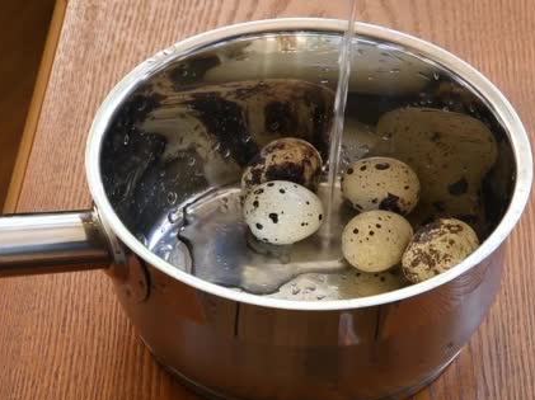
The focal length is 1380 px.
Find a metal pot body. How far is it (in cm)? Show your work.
Position in the image: (292, 332)
Edges: (167, 50), (411, 393)
Apparent size = √((411 − 167)² + (393 − 50)²) = 421 px
Real size ≈ 14.7 cm
Depth = focal length × real size ÷ apparent size = 1380 × 14.7 ÷ 421 = 48.2 cm
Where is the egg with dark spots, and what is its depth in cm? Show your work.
Position in the image: (282, 212)
Edges: (243, 210), (322, 215)
Apparent size = √((322 − 243)² + (215 − 210)²) = 79 px
Real size ≈ 3.2 cm
Depth = focal length × real size ÷ apparent size = 1380 × 3.2 ÷ 79 = 55.9 cm
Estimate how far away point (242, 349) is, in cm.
46.5
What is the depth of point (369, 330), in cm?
45.5
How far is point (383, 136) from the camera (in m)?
0.598
